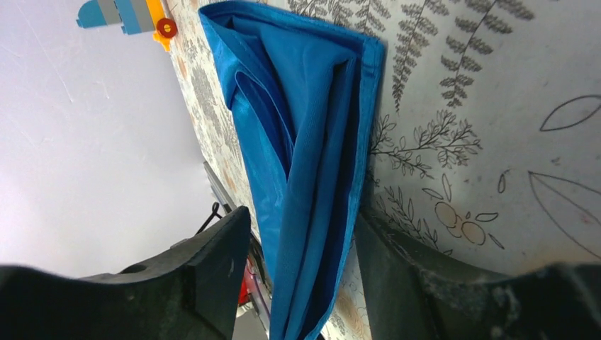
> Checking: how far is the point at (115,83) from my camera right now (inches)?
Somewhere near 25.5 in.
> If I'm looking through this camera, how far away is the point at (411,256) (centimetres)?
8.2 cm, roughly.
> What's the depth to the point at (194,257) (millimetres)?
Approximately 82 mm.
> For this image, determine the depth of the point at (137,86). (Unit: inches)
The camera is 26.3 in from the point at (137,86).
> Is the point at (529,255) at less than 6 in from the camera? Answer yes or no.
yes
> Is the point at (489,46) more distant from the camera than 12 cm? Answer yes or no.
no
